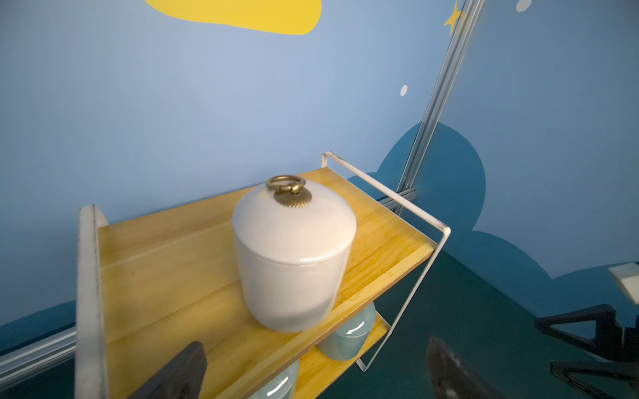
Operator: What distance lies between the freed white canister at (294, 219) and the tips of the gripper?
Robot: Approximately 5.7 centimetres.
